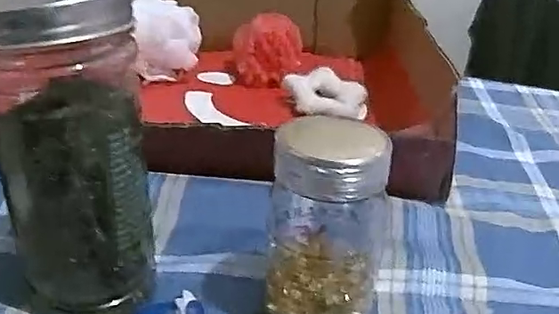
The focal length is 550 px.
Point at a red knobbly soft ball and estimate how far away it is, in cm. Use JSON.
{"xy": [270, 41], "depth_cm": 42.7}
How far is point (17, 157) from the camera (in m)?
0.176
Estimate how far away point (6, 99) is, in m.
0.165
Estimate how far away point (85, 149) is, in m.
0.176
